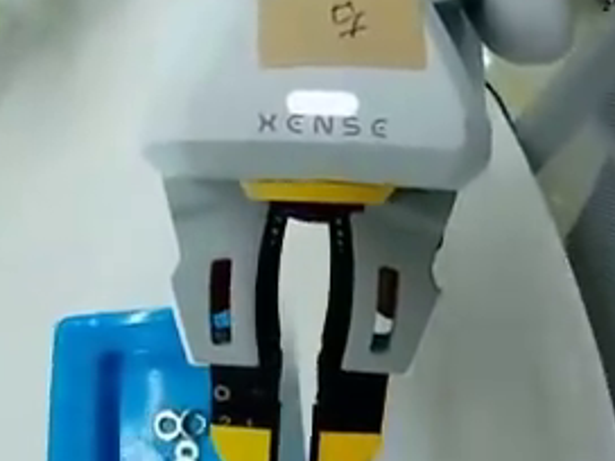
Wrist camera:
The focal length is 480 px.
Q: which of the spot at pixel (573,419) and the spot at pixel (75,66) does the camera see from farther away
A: spot at pixel (75,66)
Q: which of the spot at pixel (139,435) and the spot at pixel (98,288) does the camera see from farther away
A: spot at pixel (98,288)
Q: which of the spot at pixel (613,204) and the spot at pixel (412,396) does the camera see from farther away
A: spot at pixel (613,204)
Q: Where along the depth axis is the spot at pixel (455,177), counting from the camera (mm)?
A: 74
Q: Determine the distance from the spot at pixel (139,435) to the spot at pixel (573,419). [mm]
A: 286
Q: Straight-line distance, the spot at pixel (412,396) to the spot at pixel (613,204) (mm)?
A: 233
